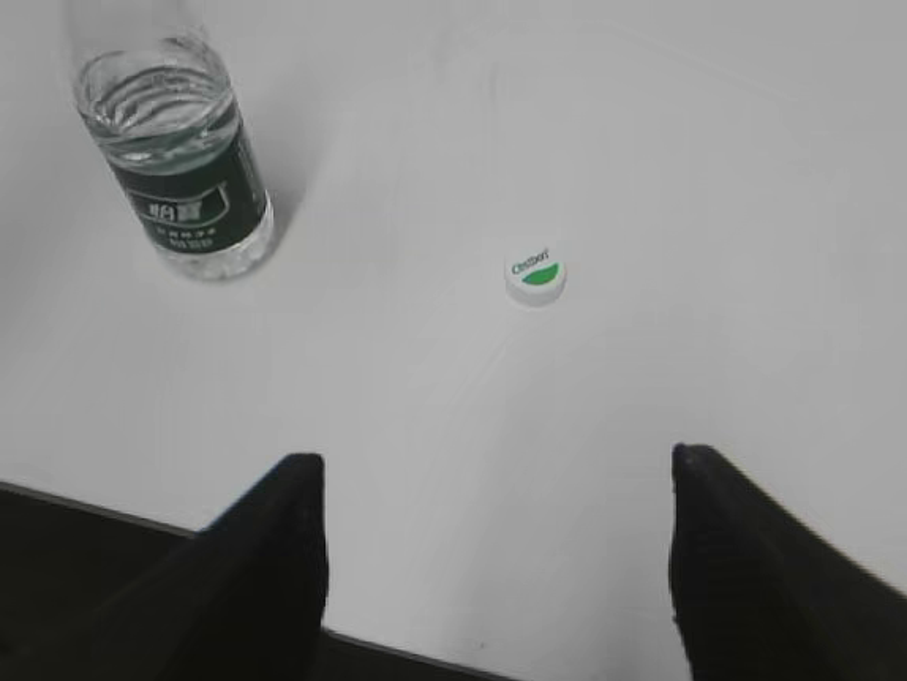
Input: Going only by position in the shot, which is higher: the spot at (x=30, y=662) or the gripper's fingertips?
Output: the gripper's fingertips
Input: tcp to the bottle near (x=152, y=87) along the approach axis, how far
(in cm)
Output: 20.8 cm
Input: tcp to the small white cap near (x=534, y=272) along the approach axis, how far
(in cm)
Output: 26.2 cm
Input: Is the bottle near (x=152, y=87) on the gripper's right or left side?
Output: left
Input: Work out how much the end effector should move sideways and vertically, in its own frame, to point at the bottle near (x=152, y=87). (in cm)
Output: 12.5 cm left; 4.2 cm up
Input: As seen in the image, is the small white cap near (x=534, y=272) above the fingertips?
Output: yes
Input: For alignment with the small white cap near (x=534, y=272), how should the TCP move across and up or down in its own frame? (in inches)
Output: 0.8 in right; 1.9 in down
